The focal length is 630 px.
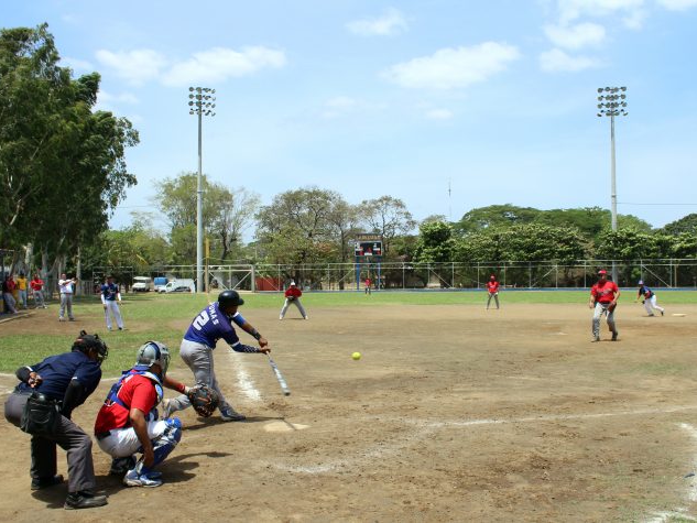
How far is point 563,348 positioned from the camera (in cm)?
1600

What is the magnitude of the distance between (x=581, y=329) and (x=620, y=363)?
8.13 m

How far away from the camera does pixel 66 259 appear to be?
6204 cm

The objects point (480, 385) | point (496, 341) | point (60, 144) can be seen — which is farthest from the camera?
point (60, 144)

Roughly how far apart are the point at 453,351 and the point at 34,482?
11.3 meters

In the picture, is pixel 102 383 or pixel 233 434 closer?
pixel 233 434

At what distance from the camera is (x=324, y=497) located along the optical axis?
5.44 m

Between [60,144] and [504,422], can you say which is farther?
[60,144]

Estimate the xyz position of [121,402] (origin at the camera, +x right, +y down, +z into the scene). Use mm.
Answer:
(-2104, 1308, 5818)

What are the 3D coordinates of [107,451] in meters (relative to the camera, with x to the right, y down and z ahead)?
(-2.22, 1.75, 5.78)

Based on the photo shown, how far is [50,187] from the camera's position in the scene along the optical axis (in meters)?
39.4

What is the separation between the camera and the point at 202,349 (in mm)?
8170

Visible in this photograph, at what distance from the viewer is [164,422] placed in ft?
20.1

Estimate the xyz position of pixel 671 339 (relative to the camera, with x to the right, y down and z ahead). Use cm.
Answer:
(905, 219, 1760)

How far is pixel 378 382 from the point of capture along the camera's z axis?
1117cm

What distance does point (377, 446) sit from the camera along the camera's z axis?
7016mm

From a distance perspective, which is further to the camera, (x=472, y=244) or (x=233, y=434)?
(x=472, y=244)

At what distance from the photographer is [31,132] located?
36641mm

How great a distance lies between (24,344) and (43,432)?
13870mm

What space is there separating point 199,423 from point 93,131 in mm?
44015

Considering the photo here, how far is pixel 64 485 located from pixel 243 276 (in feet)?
212

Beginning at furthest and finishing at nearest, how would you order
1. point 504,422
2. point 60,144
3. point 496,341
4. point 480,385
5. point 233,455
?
point 60,144 > point 496,341 > point 480,385 > point 504,422 > point 233,455

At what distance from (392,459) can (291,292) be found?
66.0 ft
